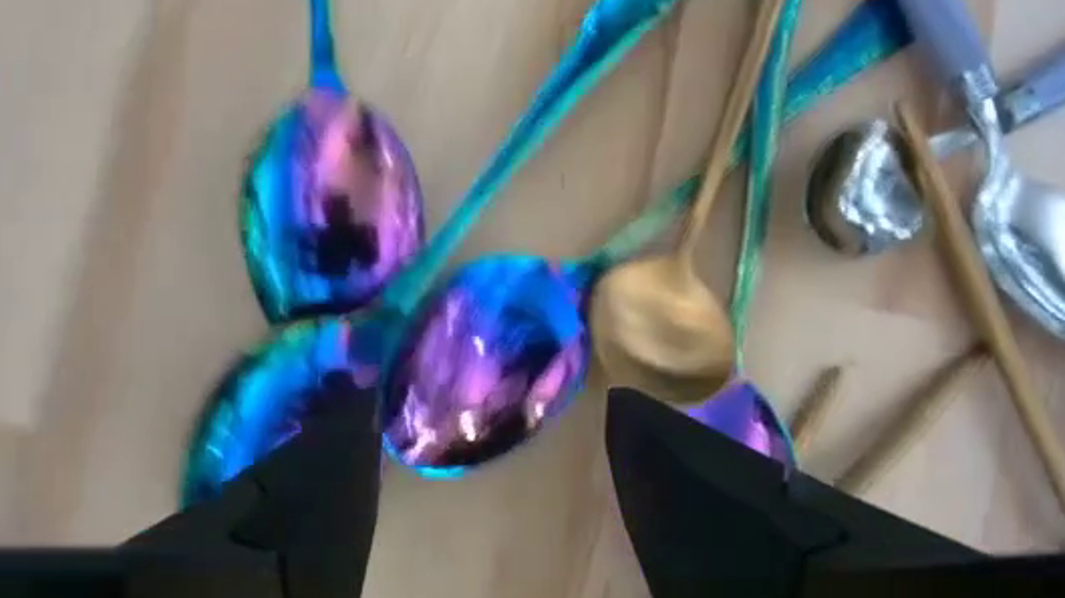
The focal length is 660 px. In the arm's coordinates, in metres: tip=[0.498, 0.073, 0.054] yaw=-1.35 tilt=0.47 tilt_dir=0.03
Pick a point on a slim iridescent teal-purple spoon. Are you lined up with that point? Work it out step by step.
Slim iridescent teal-purple spoon: at (484, 375)
Where the gripper would land: (478, 404)
Offset right in the picture: about 0.001 m
Offset up in the picture: about 0.006 m
Picture right, in the arm's axes = (cos(yaw), sin(yaw)) = (cos(-1.35), sin(-1.35)) = (0.219, -0.976)
Picture up, in the arm's axes = (-sin(yaw), cos(yaw)) = (0.976, 0.219)
Move = offset right * picture right + offset up * picture up = 0.001 * (0.219, -0.976) + 0.006 * (0.976, 0.219) = (0.006, 0.000) m
Goal = tip + move = (0.498, 0.073) + (0.006, 0.000) = (0.504, 0.073) m
Distance to move = sqrt(0.006^2 + 0.000^2) = 0.006 m
Lined up (within 0.02 m)? 0.006 < 0.02, so yes
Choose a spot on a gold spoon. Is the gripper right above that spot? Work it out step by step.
Gold spoon: at (659, 317)
Where the gripper would land: (478, 404)
Offset right in the picture: about 0.048 m
Offset up in the picture: about 0.020 m
Picture right, in the arm's axes = (cos(yaw), sin(yaw)) = (cos(-1.35), sin(-1.35)) = (0.219, -0.976)
Picture up, in the arm's axes = (-sin(yaw), cos(yaw)) = (0.976, 0.219)
Move = offset right * picture right + offset up * picture up = 0.048 * (0.219, -0.976) + 0.020 * (0.976, 0.219) = (0.030, -0.042) m
Goal = tip + move = (0.498, 0.073) + (0.030, -0.042) = (0.528, 0.031) m
Distance to move = sqrt(0.030^2 + (-0.042)^2) = 0.052 m
Lined up (within 0.02 m)? 0.052 >= 0.02, so no
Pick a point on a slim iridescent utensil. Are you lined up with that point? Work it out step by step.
Slim iridescent utensil: at (333, 347)
Where the gripper would land: (478, 404)
Offset right in the picture: about -0.031 m
Offset up in the picture: about 0.012 m
Picture right, in the arm's axes = (cos(yaw), sin(yaw)) = (cos(-1.35), sin(-1.35)) = (0.219, -0.976)
Picture up, in the arm's axes = (-sin(yaw), cos(yaw)) = (0.976, 0.219)
Move = offset right * picture right + offset up * picture up = -0.031 * (0.219, -0.976) + 0.012 * (0.976, 0.219) = (0.005, 0.033) m
Goal = tip + move = (0.498, 0.073) + (0.005, 0.033) = (0.503, 0.106) m
Distance to move = sqrt(0.005^2 + 0.033^2) = 0.033 m
Lined up (within 0.02 m)? 0.033 >= 0.02, so no
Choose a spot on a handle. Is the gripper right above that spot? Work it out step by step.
Handle: at (959, 35)
Where the gripper would land: (478, 404)
Offset right in the picture: about 0.139 m
Offset up in the picture: about 0.101 m
Picture right, in the arm's axes = (cos(yaw), sin(yaw)) = (cos(-1.35), sin(-1.35)) = (0.219, -0.976)
Picture up, in the arm's axes = (-sin(yaw), cos(yaw)) = (0.976, 0.219)
Move = offset right * picture right + offset up * picture up = 0.139 * (0.219, -0.976) + 0.101 * (0.976, 0.219) = (0.129, -0.114) m
Goal = tip + move = (0.498, 0.073) + (0.129, -0.114) = (0.627, -0.041) m
Distance to move = sqrt(0.129^2 + (-0.114)^2) = 0.172 m
Lined up (within 0.02 m)? 0.172 >= 0.02, so no
